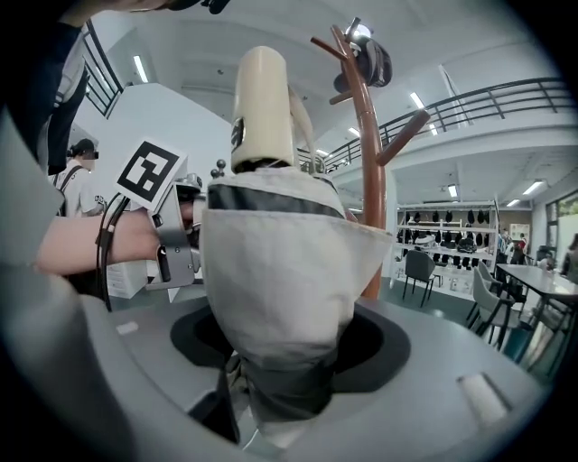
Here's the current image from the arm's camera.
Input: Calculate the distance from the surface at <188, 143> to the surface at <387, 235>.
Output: Close to 231.8 cm.
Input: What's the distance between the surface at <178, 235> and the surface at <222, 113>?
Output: I get 735.5 cm.
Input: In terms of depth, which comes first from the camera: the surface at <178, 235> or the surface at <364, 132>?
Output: The closer one is the surface at <178, 235>.
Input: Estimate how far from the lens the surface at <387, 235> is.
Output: 7.4 cm.
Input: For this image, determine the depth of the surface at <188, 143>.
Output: I'd estimate 144.7 cm.
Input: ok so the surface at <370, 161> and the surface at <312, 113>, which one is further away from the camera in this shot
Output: It's the surface at <312, 113>.
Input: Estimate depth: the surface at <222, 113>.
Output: The depth is 463.8 cm.
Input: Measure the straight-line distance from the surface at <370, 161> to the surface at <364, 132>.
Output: 5.4 cm
